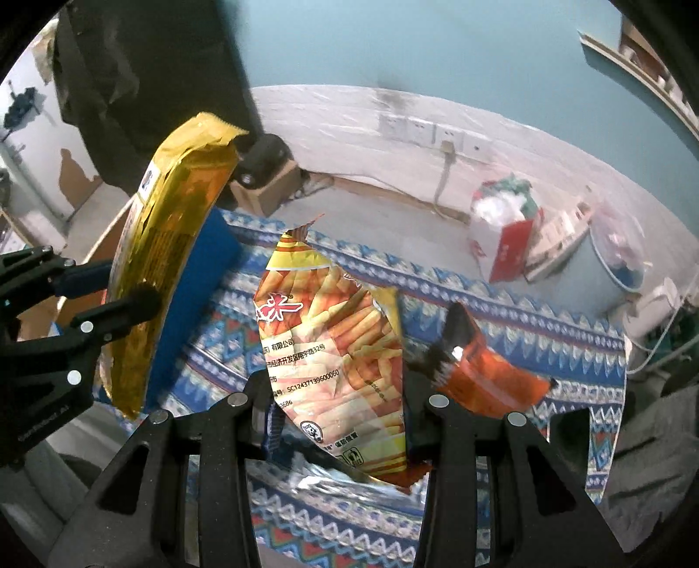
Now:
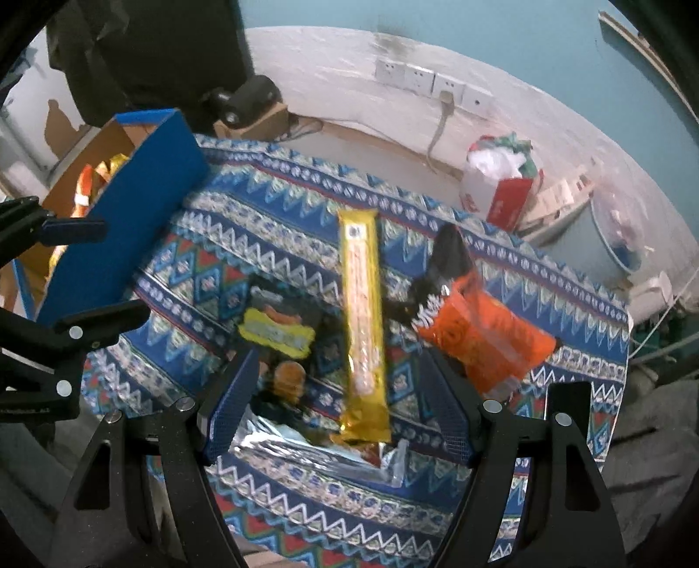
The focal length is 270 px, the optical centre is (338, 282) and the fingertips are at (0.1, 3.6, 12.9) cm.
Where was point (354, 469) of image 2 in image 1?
[391, 499]
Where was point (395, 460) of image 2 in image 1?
[422, 489]
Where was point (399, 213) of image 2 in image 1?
[415, 288]
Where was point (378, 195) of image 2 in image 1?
[396, 273]
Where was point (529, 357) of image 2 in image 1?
[526, 400]
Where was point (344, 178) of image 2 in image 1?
[365, 259]
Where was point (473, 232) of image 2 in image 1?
[478, 297]
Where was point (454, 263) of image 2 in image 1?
[460, 335]
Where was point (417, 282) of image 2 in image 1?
[433, 347]
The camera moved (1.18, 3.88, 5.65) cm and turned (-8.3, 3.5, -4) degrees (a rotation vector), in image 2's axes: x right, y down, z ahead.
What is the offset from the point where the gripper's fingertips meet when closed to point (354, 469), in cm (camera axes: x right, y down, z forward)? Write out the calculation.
Match in image 1: (391, 499)
Lens distortion: too large to triangulate
Estimated depth ≈ 17.6 cm
Right of the camera ≈ 1.3 cm
Down from the camera ≈ 14.9 cm
From the fingertips = (right, down, depth) - fingertips = (1.3, 14.9, 17.6) - (0.1, 3.6, 12.9) = (1.2, 11.3, 4.7) cm
Between the fingers? no
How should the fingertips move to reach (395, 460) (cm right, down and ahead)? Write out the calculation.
Match in image 1: (422, 489)
Lens distortion: too large to triangulate
Estimated depth ≈ 18.5 cm
Right of the camera ≈ 4.7 cm
Down from the camera ≈ 14.9 cm
From the fingertips = (right, down, depth) - fingertips = (4.7, 14.9, 18.5) - (0.1, 3.6, 12.9) = (4.6, 11.3, 5.6) cm
Between the fingers? no
